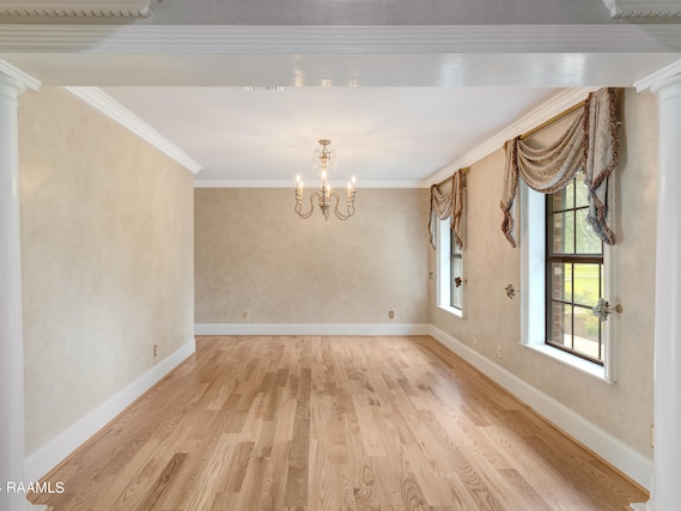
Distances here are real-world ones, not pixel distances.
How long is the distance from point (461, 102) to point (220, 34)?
2105 millimetres

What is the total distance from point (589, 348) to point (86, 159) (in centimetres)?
400

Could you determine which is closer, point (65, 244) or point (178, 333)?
point (65, 244)

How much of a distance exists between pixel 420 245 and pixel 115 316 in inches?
192

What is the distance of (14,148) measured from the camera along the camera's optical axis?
1.99m

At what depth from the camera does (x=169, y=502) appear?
2245mm

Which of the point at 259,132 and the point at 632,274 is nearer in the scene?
the point at 632,274

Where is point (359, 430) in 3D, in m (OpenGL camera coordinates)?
(0.15, -1.33, -3.19)

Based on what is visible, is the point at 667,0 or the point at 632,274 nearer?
the point at 667,0

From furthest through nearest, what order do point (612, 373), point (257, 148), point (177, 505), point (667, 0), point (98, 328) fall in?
1. point (257, 148)
2. point (98, 328)
3. point (612, 373)
4. point (177, 505)
5. point (667, 0)

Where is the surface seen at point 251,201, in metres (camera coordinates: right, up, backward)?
(-1.47, 0.89, -6.98)

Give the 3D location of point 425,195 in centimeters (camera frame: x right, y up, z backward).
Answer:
(144, 101, -710)

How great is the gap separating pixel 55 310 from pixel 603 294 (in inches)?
144

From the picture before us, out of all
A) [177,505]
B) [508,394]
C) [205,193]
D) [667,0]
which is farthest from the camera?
[205,193]

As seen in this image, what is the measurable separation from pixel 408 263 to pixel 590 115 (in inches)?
180

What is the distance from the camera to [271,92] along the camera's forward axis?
312 cm

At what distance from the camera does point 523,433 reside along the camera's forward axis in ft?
10.2

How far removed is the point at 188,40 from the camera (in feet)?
6.07

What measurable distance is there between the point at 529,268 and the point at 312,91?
2388 millimetres

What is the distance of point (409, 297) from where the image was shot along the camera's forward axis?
7100 millimetres

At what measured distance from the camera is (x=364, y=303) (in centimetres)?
707

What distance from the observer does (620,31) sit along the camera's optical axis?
72.9 inches

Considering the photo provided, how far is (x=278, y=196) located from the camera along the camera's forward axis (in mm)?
6998
